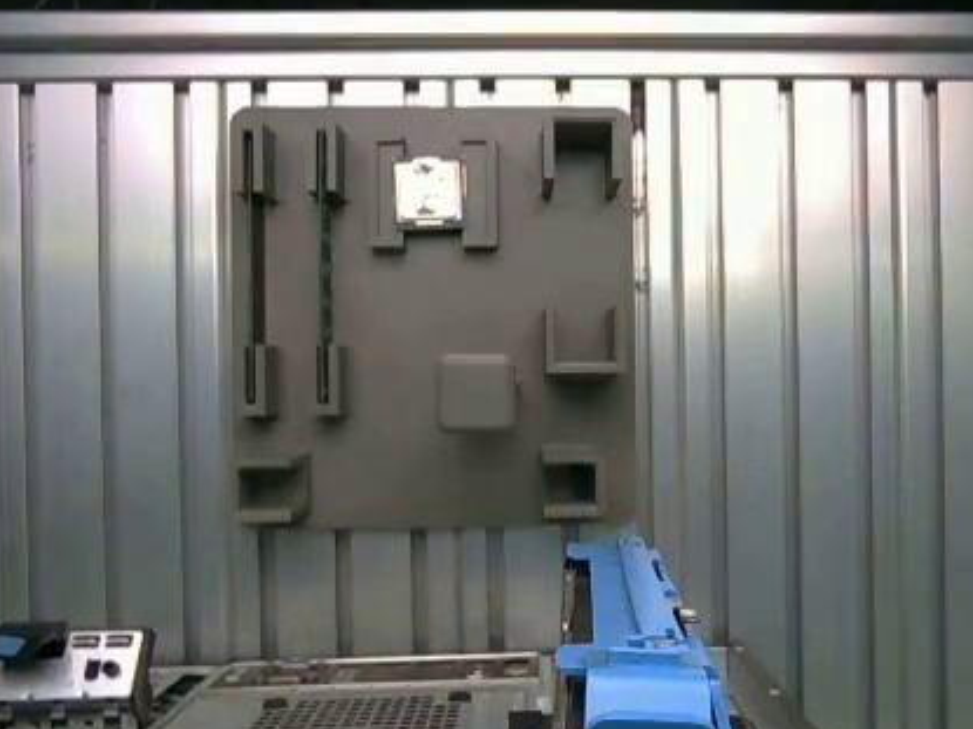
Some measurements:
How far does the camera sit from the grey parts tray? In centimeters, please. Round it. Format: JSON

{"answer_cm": 48}

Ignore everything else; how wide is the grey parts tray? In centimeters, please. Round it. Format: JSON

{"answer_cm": 20}

